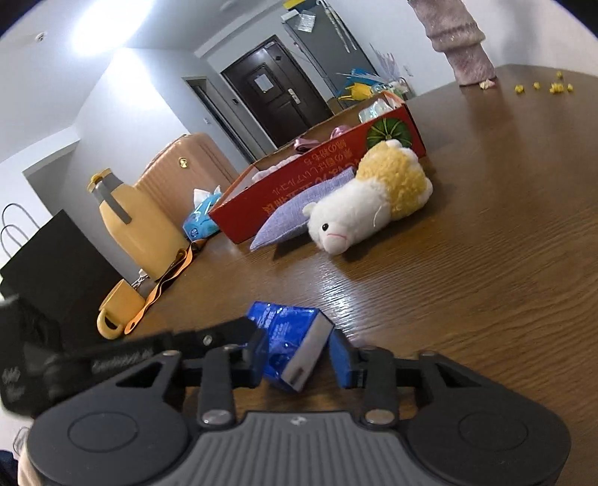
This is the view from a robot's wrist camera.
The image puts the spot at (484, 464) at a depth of 0.03 m.
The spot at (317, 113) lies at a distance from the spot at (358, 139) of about 4.67 m.
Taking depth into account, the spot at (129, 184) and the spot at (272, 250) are 3.43 m apart.
